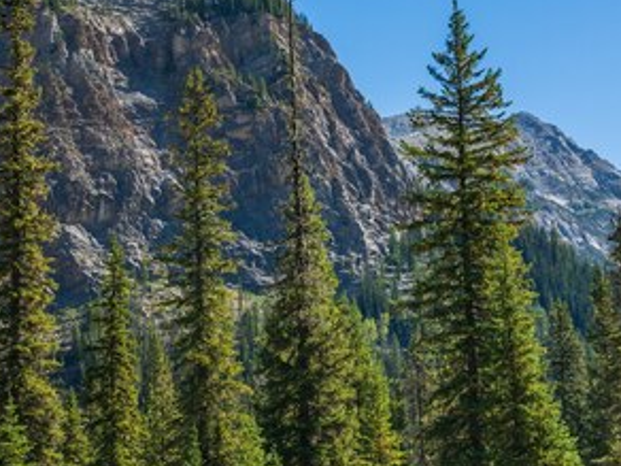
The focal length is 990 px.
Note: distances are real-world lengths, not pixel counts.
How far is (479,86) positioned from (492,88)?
35cm

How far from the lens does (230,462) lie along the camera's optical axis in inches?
1462

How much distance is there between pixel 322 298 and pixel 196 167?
941 cm

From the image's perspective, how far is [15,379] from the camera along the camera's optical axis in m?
30.6

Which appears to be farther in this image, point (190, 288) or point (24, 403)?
point (190, 288)

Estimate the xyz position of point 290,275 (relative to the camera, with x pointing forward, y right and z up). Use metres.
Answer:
(31.31, -0.65, -1.34)

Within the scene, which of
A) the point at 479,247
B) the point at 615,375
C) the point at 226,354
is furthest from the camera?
the point at 615,375

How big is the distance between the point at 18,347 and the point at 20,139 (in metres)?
6.90

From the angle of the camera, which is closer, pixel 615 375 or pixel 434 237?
pixel 434 237

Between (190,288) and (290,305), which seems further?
(190,288)

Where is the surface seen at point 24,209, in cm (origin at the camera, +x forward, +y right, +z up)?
(3121, -924, 77)

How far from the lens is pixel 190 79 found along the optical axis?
38.7 meters

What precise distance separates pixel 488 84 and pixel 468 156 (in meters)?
2.14

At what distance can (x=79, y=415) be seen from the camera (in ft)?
163

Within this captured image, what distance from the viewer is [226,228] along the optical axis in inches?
1492

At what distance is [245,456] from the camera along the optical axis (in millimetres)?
33479

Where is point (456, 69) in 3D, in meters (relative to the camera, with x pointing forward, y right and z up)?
(28.74, 4.03, 4.60)

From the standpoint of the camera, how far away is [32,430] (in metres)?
31.4

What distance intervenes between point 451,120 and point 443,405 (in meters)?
7.89

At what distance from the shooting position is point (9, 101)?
105 ft

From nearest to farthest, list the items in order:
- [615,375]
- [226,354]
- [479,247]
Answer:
1. [479,247]
2. [226,354]
3. [615,375]

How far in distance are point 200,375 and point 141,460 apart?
1665cm

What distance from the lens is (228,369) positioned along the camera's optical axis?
120 ft
